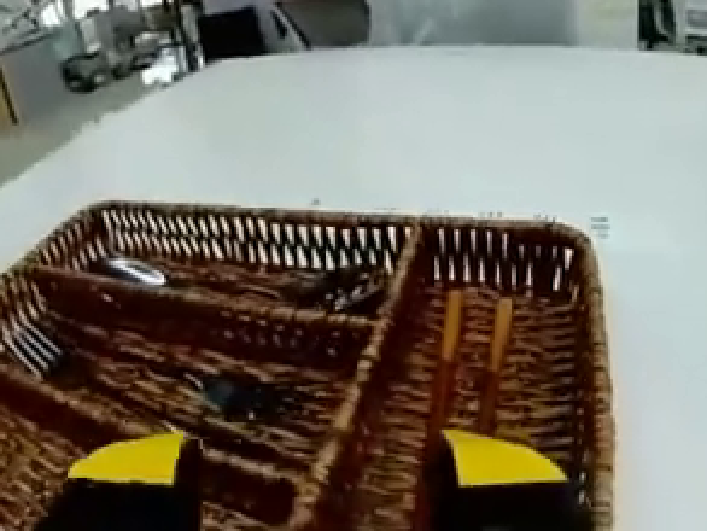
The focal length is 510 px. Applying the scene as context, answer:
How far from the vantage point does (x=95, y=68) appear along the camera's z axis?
436.4 centimetres

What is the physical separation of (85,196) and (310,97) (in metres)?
0.345

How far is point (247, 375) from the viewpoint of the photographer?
0.871ft

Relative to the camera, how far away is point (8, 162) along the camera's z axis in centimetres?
307.3

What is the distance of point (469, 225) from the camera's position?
28.1 centimetres

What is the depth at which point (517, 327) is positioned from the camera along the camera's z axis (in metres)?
0.272

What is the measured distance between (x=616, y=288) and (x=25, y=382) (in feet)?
1.135

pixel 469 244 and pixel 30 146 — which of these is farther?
pixel 30 146

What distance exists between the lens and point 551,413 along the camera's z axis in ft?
0.727

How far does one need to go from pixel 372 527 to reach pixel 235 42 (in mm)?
4029

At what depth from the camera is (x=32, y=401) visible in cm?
22.1

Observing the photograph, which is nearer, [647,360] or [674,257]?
[647,360]

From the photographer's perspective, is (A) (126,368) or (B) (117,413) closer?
(B) (117,413)

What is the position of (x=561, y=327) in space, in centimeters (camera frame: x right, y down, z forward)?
(11.5, 3.6, 26.7)

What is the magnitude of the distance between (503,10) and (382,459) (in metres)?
0.986

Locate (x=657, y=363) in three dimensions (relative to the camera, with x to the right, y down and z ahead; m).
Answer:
(0.169, 0.058, 0.245)

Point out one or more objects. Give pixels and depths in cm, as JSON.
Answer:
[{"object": "wicker cutlery tray", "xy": [305, 372], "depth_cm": 25.9}]

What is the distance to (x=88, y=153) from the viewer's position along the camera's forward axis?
621 mm
